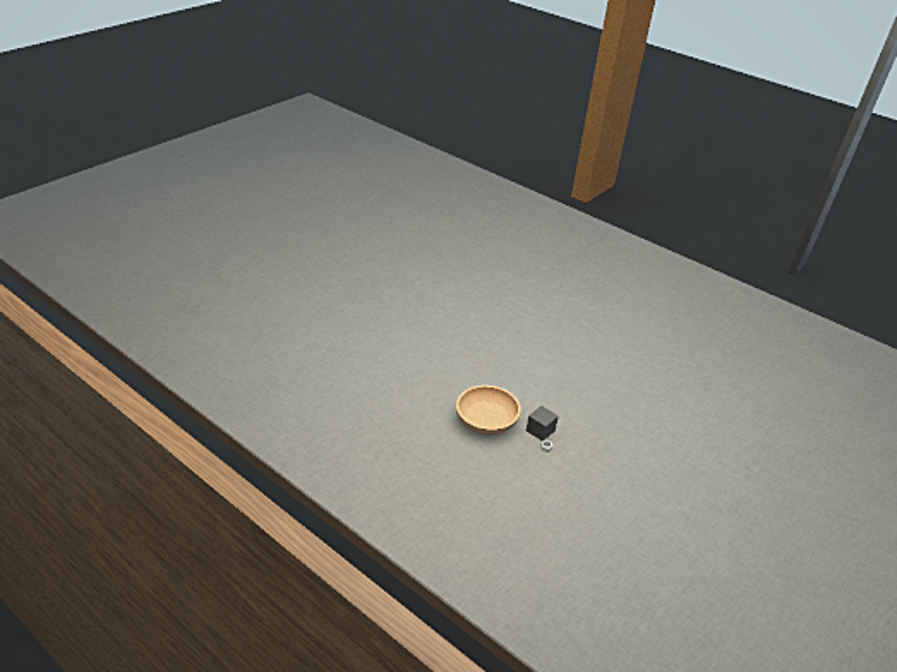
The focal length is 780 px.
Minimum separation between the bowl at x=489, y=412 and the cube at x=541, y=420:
13 mm
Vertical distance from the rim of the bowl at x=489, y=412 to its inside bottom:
20 mm
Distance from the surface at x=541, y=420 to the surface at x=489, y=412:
85 mm
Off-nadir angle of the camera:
52 deg
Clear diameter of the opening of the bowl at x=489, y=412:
87 mm
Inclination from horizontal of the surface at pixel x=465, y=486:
0 deg
